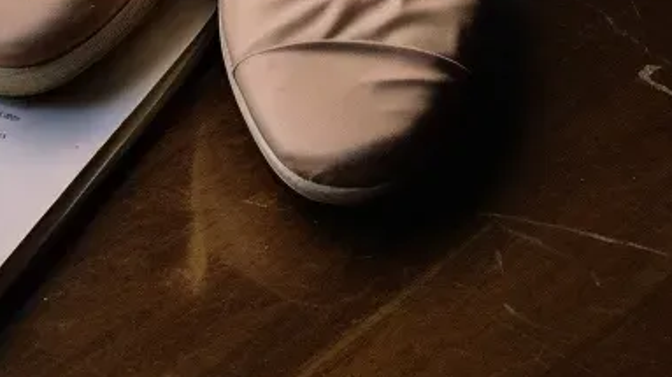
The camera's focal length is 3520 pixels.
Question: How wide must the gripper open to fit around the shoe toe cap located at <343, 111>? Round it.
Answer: 7 cm

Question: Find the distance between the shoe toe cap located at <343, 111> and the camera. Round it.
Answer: 114 cm

